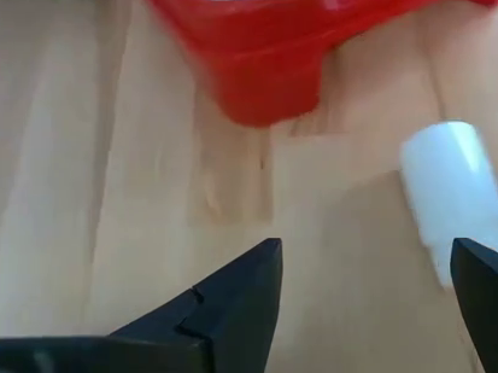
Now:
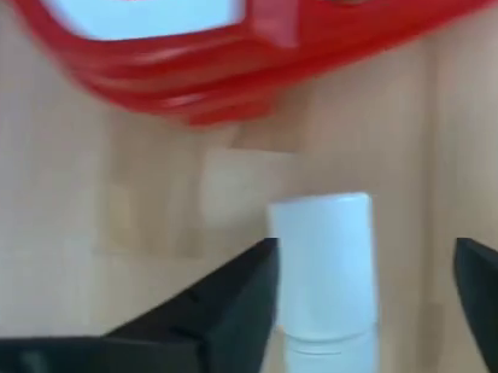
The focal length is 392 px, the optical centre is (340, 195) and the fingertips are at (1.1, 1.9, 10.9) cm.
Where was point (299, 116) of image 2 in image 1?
[338, 110]
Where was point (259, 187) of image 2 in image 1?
[315, 163]
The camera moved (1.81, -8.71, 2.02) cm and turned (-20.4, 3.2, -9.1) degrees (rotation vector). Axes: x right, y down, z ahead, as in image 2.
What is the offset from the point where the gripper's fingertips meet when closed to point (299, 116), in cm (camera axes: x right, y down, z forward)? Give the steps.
Same point in image 1: (338, 110)
Lens distortion: small
With the camera's turn undone = (338, 110) rotated by (20.4, -3.2, 9.1) degrees = (342, -57)
Shift in y = -57 − 116 = -173 px
Pixels from centre = -57 − 195 = -252 px
Depth = (focal length × move down − pixels from centre × move ahead) / shift = (392 × (-8.71) − (-252) × 2.02) / (-173) = (-3414.32 − (-509.04)) / (-173) = -2905.28 / (-173) = 16.8 cm
Right of the camera = (x − centre x) × depth / focal length = (299 − 340) × 16.8 / 392 = -1.8 cm
Down from the camera = (y − centre y) × depth / focal length = (116 − 195) × 16.8 / 392 = -3.4 cm
From the fingertips = (right, down, depth) − fingertips = (-1.8, -3.4, 16.8) − (1.1, 1.9, 10.9) = (-2.9, -5.3, 5.9) cm
Would closing now pinch that exact spot? no
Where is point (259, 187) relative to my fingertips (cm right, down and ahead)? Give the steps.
Same point in image 1: (315, 163)
Lens distortion: small
With the camera's turn undone = (315, 163) rotated by (20.4, -3.2, 9.1) degrees = (307, 6)
Shift in y = 6 − 187 = -181 px
Pixels from centre = 6 − 195 = -189 px
Depth = (focal length × move down − pixels from centre × move ahead) / shift = (392 × (-8.71) − (-189) × 2.02) / (-181) = (-3414.32 − (-381.78)) / (-181) = -3032.54 / (-181) = 16.8 cm
Right of the camera = (x − centre x) × depth / focal length = (259 − 340) × 16.8 / 392 = -3.5 cm
Down from the camera = (y − centre y) × depth / focal length = (187 − 195) × 16.8 / 392 = -0.3 cm
From the fingertips = (right, down, depth) − fingertips = (-3.5, -0.3, 16.8) − (1.1, 1.9, 10.9) = (-4.6, -2.2, 5.9) cm
Would closing now pinch that exact spot? no
